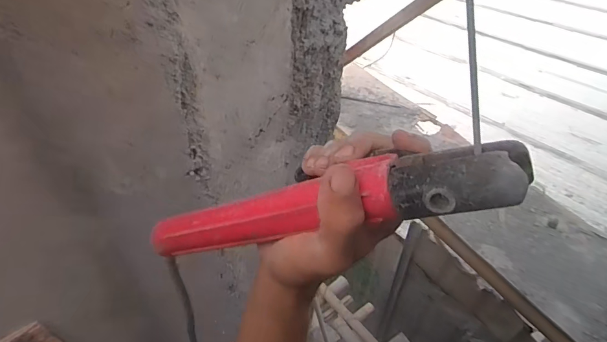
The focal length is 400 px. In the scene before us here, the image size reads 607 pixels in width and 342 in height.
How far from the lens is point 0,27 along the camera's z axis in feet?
1.268

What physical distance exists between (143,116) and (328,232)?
413 mm

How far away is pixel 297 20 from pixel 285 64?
0.283 ft

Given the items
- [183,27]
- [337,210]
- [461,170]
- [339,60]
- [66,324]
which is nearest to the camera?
[461,170]

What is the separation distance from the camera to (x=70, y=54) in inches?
17.33

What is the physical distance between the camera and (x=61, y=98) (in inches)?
18.21

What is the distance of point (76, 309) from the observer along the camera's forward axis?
0.683 m

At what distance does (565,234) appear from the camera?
1.226m

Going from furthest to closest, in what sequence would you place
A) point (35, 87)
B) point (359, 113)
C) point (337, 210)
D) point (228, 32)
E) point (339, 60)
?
point (359, 113), point (339, 60), point (228, 32), point (35, 87), point (337, 210)

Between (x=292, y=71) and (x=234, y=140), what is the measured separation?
213 mm

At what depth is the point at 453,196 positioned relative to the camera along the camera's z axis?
0.186 meters

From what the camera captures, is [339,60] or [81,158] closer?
[81,158]

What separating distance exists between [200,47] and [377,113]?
4.031 ft

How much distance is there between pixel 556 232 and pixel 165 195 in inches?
46.14

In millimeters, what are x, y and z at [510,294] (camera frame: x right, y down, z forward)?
(606, 360, 1166)

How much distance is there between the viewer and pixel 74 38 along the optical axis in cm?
43.3

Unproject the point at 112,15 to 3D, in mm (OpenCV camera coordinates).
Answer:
(-212, -172, 442)

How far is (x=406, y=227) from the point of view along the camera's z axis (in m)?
2.716

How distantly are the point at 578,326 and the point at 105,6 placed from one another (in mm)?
1228

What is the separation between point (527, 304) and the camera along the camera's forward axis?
3.674 feet

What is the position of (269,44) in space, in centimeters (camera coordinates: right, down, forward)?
(-6.0, -22.4, 70.7)

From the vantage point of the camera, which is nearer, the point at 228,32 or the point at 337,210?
the point at 337,210

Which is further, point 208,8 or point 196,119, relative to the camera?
point 196,119
